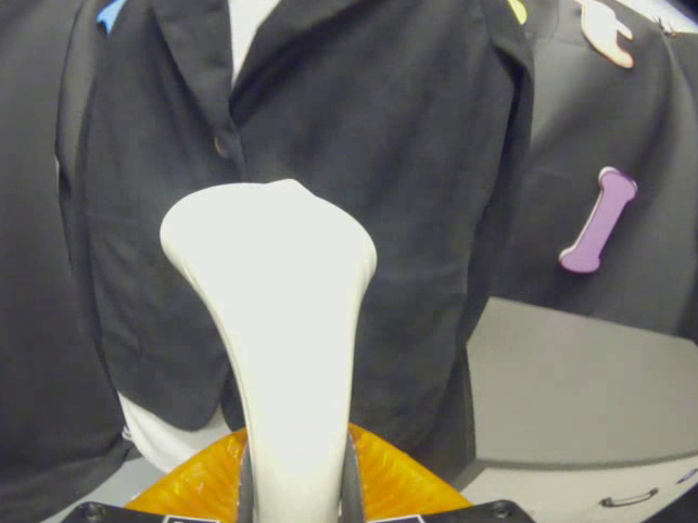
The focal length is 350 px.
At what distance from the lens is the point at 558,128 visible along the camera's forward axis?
1.922 feet

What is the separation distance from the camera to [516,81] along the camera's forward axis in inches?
8.34

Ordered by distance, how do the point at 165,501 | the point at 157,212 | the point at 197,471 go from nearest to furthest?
the point at 165,501
the point at 197,471
the point at 157,212

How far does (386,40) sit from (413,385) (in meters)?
0.319

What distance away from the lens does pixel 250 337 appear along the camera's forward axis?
12.0 centimetres

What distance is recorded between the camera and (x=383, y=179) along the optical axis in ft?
0.787

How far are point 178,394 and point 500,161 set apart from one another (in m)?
0.382

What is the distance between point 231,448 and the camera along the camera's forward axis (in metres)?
0.104

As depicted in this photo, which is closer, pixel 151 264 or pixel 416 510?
pixel 416 510

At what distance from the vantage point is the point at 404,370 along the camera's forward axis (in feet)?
0.894

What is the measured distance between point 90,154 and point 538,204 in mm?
773

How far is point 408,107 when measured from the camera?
8.90 inches

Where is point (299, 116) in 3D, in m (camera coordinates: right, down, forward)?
(-0.032, -0.121, 0.231)

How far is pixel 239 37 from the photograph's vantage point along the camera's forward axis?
0.757ft

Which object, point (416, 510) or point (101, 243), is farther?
point (101, 243)

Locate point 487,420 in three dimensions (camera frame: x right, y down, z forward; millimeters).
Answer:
(118, 143, 240)

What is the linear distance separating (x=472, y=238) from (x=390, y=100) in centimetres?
13.1

